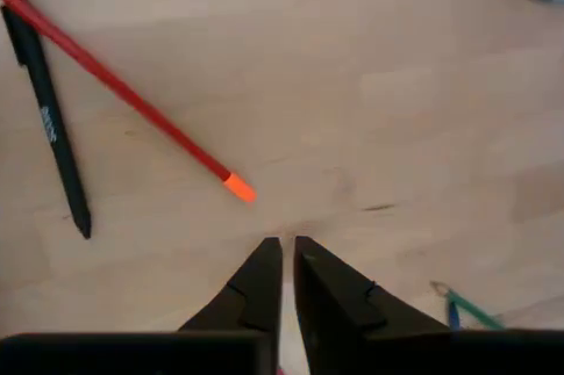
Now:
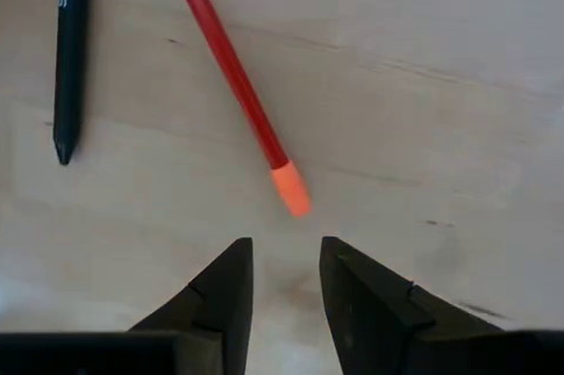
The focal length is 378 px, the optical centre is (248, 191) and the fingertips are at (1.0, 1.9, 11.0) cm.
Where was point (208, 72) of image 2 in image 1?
[159, 142]
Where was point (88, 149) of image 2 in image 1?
[100, 222]
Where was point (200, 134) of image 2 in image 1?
[170, 180]
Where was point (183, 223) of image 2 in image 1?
[182, 241]
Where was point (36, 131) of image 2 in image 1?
[58, 225]
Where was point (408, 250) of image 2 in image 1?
[321, 193]
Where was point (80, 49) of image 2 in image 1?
[72, 161]
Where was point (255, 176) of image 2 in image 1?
[215, 191]
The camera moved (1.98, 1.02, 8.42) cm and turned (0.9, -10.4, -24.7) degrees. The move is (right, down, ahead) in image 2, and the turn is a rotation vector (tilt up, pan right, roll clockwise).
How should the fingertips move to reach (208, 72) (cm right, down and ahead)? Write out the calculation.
In image 1: (159, 142)
Lens distortion: small
Corrected for the turn = (159, 142) rotated by (-0.9, 10.4, 24.7) degrees = (254, 131)
Disparity in y = 131 − 72 = 59 px
Pixels from centre = 131 − 191 = -60 px
Depth = (focal length × move down − pixels from centre × move ahead) ÷ disparity = (378 × 1.02 − (-60) × 8.42) ÷ 59 = (385.56 − (-505.2)) ÷ 59 = 890.76 ÷ 59 = 15.1 cm
Right of the camera = (x − centre x) × depth ÷ focal length = (208 − 248) × 15.1 ÷ 378 = -1.6 cm
Down from the camera = (y − centre y) × depth ÷ focal length = (72 − 191) × 15.1 ÷ 378 = -4.8 cm
Offset = (right, down, depth) − fingertips = (-1.6, -4.8, 15.1) − (1.0, 1.9, 11.0) = (-2.6, -6.7, 4.1) cm
If I closed now, would that point be between the fingertips? no
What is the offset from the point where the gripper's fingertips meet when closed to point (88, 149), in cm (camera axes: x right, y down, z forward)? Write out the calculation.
In image 1: (100, 222)
Lens distortion: small
Corrected for the turn = (100, 222) rotated by (-0.9, 10.4, 24.7) degrees = (172, 179)
Disparity in x = 172 − 88 = 84 px
Pixels from centre = 172 − 248 = -76 px
Depth = (focal length × move right − pixels from centre × move ahead) ÷ disparity = (378 × 1.98 − (-76) × 8.42) ÷ 84 = (748.44 − (-639.92)) ÷ 84 = 1388.36 ÷ 84 = 16.5 cm
Right of the camera = (x − centre x) × depth ÷ focal length = (88 − 248) × 16.5 ÷ 378 = -7.0 cm
Down from the camera = (y − centre y) × depth ÷ focal length = (149 − 191) × 16.5 ÷ 378 = -1.8 cm
Offset = (right, down, depth) − fingertips = (-7.0, -1.8, 16.5) − (1.0, 1.9, 11.0) = (-8.0, -3.7, 5.5) cm
If I closed now, would that point be between the fingertips? no
